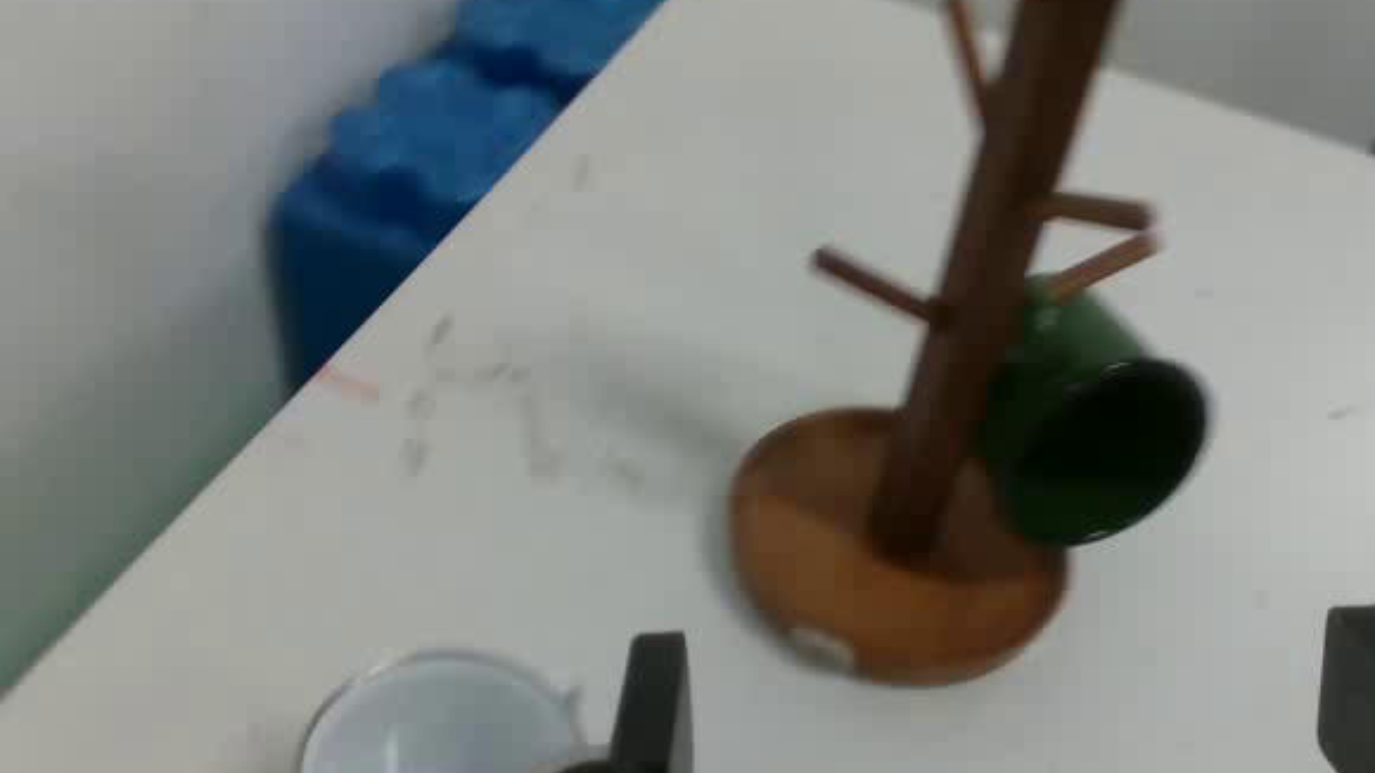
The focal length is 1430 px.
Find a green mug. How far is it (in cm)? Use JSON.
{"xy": [1094, 430], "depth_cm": 58.9}
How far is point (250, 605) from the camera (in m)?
0.552
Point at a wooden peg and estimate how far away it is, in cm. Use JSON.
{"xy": [1129, 252], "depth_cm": 52.1}
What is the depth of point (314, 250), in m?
0.849
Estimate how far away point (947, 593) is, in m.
0.589
